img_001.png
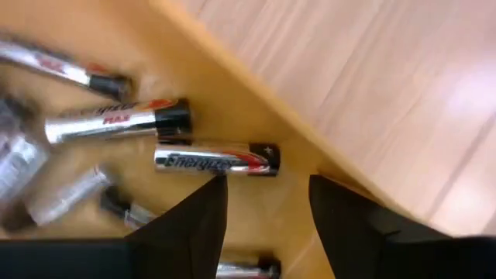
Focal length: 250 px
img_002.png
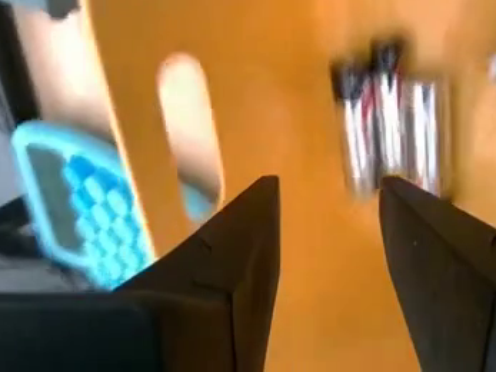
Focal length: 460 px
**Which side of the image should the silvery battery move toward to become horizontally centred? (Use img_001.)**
Right.

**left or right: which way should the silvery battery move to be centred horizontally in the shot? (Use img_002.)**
Left.

